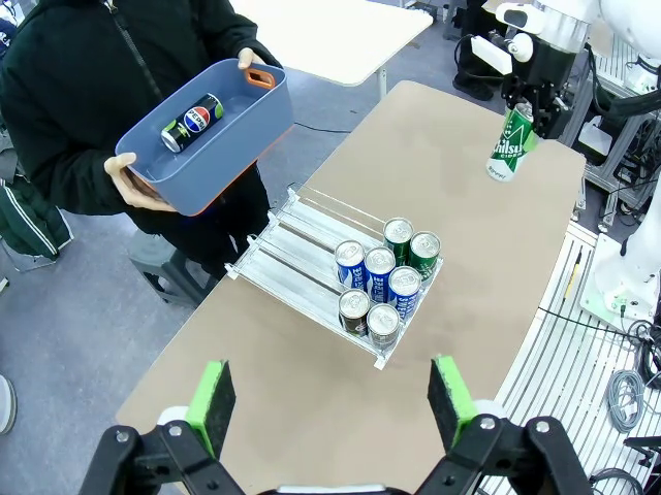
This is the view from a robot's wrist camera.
Query: How much distance separates the camera from the spot at pixel (621, 209)? Tell me briefly.
Result: 65.7 in.
Query: From the camera, how far is the spot at pixel (264, 252)? Answer in a sentence.
Result: I'd estimate 31.4 in.
Query: Quick one: the spot at pixel (29, 395) or the spot at pixel (385, 216), which is farther out from the camera? Answer in a sentence.
Result: That would be the spot at pixel (29, 395).
Query: Estimate the distance from the camera to the spot at pixel (284, 397). Answer in a sentence.
Result: It's 25.5 in away.
Query: How do the spot at pixel (231, 128) and the spot at pixel (147, 350) compare, which is closer to the camera? Answer in a sentence.
Result: It looks like the spot at pixel (231, 128) is nearer.
Query: How distant is the spot at pixel (147, 350) from the spot at pixel (621, 209)? Answer in a sentence.
Result: They're about 105.8 in apart.
